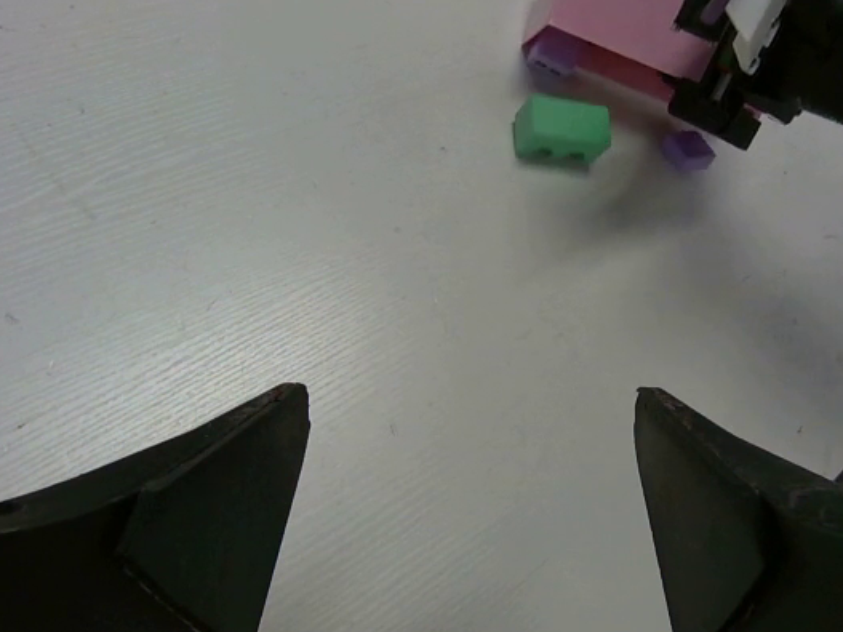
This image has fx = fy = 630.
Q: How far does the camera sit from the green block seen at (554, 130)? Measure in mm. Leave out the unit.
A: 416
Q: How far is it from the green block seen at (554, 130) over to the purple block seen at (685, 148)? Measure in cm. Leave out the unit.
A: 12.9
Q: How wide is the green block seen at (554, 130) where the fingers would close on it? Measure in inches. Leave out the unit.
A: 1.5
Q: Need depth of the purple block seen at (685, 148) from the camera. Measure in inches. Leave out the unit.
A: 19.1
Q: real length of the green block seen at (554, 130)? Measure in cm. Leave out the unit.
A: 6.6
